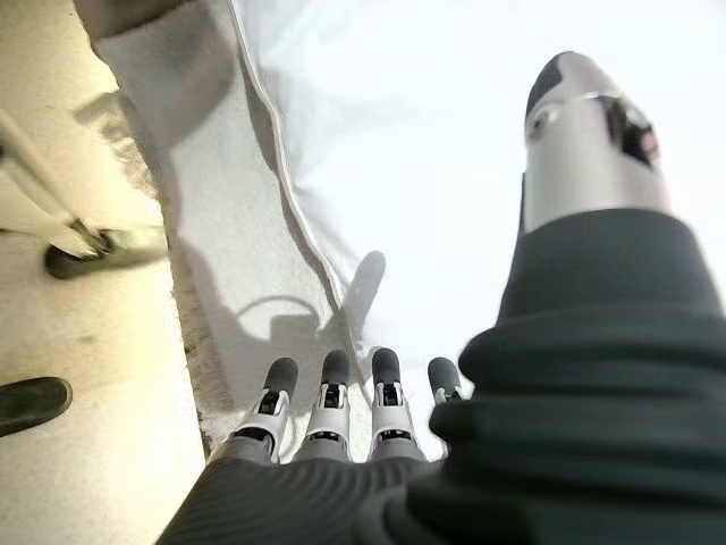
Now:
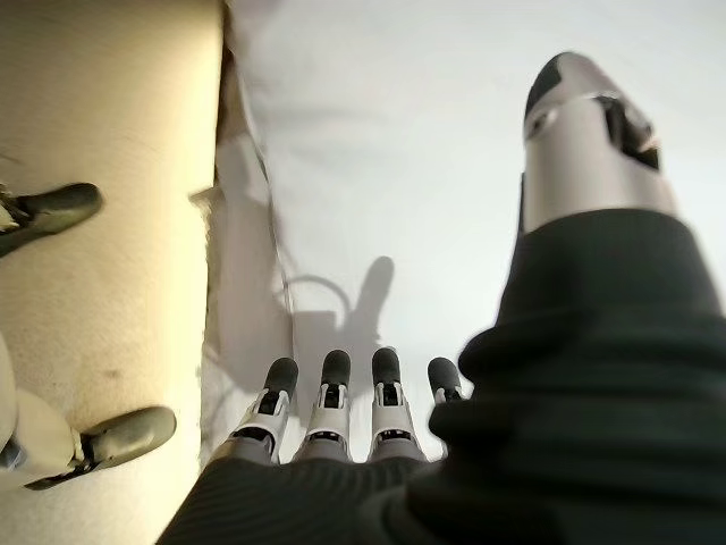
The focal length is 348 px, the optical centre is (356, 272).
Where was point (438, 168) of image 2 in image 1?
[378, 57]
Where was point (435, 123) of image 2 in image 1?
[368, 19]
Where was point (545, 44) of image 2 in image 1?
out of view
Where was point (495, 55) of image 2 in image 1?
out of view
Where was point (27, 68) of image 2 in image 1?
out of view
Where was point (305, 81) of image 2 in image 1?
out of view
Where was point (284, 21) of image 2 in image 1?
out of view
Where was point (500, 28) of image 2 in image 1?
out of view
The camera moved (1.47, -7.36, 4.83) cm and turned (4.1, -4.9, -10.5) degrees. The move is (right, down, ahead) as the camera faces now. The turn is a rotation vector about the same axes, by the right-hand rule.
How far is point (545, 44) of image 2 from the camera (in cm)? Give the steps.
Same point in image 1: out of view, so can't triangulate
Depth by eye: about 30.8 cm
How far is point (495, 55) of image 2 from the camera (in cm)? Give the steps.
Same point in image 1: out of view, so can't triangulate
Depth by eye: about 29.5 cm
